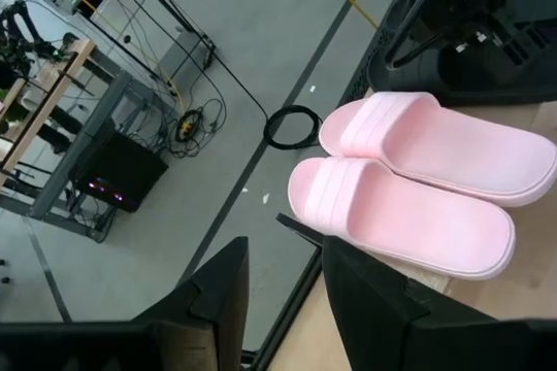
State the lateral offset of the pink slide at (487, 160) with respect to the gripper tips. Measure in cm. right by 21.6 cm
Distance the end effector must still advance to come level with the pink slide at (487, 160) (cm)? roughly 21.4 cm
